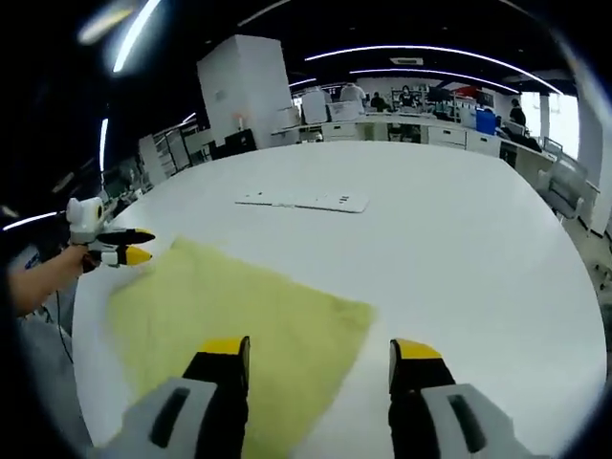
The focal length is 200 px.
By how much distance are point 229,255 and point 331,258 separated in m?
0.148

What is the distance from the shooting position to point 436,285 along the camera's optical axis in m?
0.176

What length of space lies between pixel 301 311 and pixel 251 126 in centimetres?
279.8

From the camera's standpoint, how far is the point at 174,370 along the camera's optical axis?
13.6 centimetres

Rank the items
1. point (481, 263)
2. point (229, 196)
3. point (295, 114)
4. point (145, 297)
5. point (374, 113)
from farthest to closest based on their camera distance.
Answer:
point (374, 113), point (295, 114), point (229, 196), point (145, 297), point (481, 263)

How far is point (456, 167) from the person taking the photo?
42.7cm

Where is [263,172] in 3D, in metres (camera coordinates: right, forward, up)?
(-0.171, 0.607, 0.241)

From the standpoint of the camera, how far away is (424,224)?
0.256 metres

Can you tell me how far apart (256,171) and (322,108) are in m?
1.828

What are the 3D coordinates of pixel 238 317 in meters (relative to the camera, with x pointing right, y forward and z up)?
(-0.077, 0.182, -0.070)

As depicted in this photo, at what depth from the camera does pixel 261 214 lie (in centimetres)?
36.2

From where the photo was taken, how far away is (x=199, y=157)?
512.3 cm

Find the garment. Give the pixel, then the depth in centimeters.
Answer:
(220,295), 20.9 centimeters

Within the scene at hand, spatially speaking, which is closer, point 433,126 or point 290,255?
point 290,255

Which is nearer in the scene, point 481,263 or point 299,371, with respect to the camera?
point 299,371

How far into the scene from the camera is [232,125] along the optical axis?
91.49 inches

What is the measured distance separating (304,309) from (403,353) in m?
0.110

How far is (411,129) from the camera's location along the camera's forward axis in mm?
3588

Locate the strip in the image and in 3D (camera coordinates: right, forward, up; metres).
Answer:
(301, 201), at (-0.027, 0.371, 0.086)
